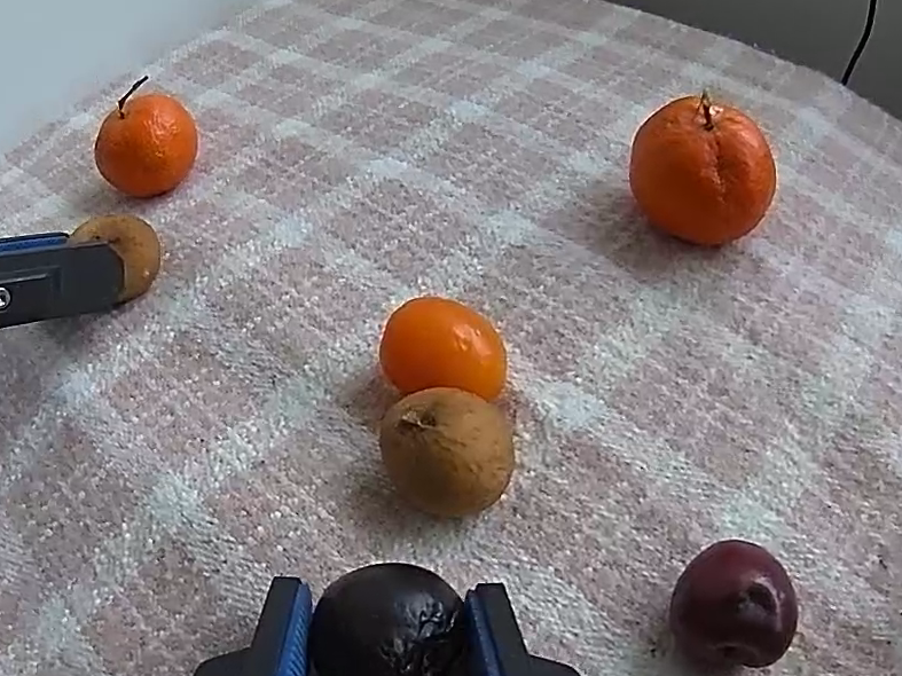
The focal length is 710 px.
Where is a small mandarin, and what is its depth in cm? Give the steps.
Position in the image: (441, 347)
Edges: (380, 342), (506, 352)
Apparent span = √((506 − 380)² + (352 − 342)²) = 126 px
True span ≈ 2.7 cm
Depth = focal length × true span ÷ apparent span = 710 × 2.7 ÷ 126 = 15.2 cm
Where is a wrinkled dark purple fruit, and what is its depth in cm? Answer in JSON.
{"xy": [386, 641], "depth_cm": 10.8}
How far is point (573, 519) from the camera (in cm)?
13.9
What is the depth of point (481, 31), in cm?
26.0
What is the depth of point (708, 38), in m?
0.237
